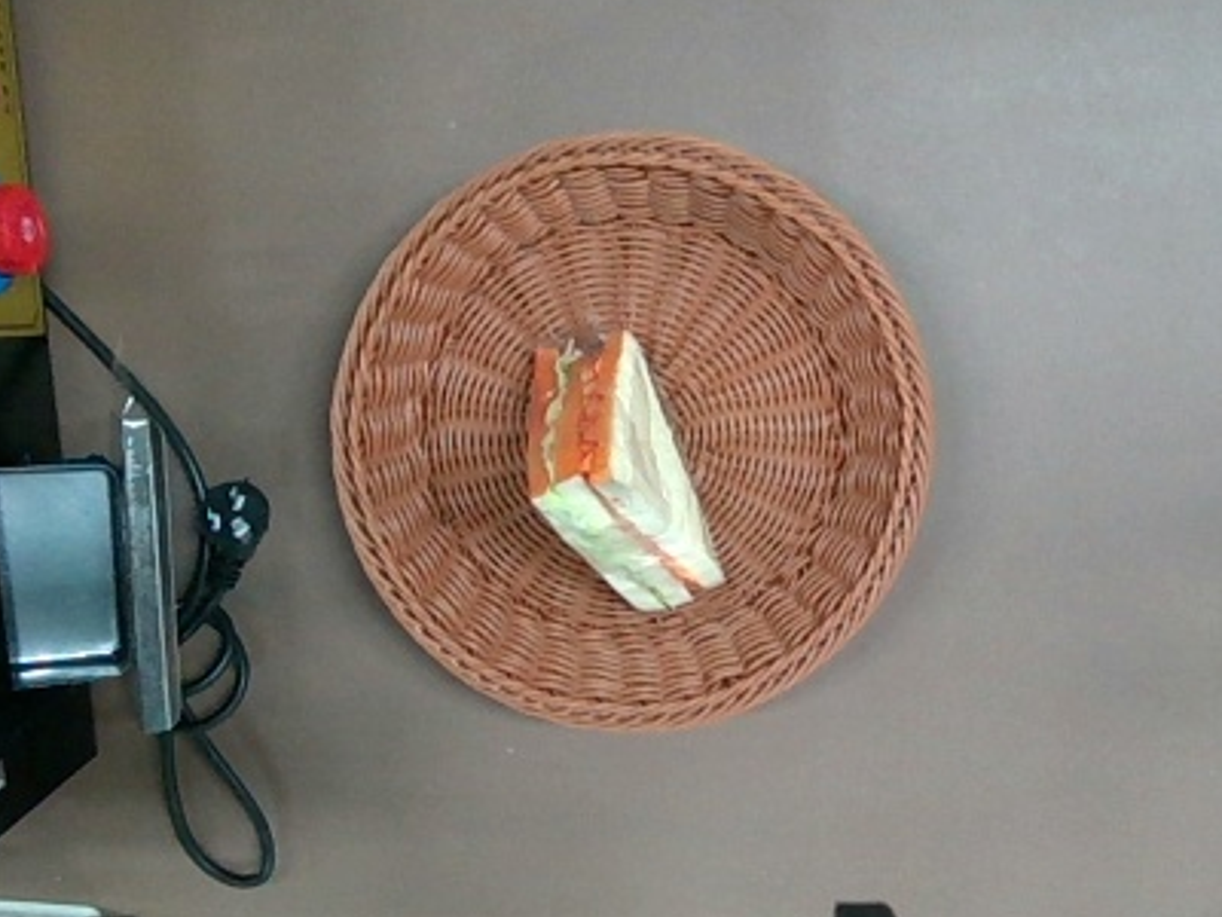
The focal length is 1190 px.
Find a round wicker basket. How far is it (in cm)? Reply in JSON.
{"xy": [435, 405], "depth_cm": 61.2}
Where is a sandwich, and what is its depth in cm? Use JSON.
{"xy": [627, 472], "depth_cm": 51.5}
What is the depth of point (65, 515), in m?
0.562
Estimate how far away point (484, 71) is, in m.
0.598
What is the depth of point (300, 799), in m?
0.660
